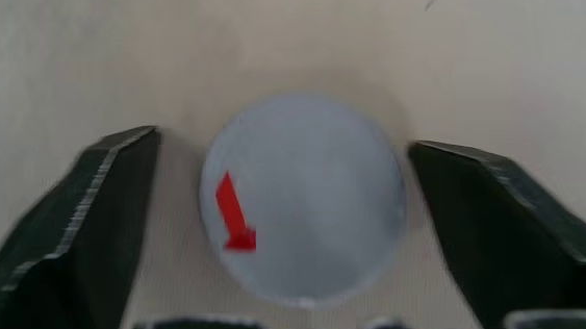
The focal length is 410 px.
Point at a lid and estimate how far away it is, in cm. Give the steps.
Location: (303, 196)
Edge pixels: (256, 104), (349, 292)
Size in pixels = sqrt((349 - 256)^2 + (292 - 104)^2) = 210 px
Real size: about 4.9 cm
Distance = focal length * real size / size in pixels = 410 * 4.9 / 210 = 9.6 cm
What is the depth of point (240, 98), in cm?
11.0
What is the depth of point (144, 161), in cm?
8.3
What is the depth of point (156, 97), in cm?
10.9
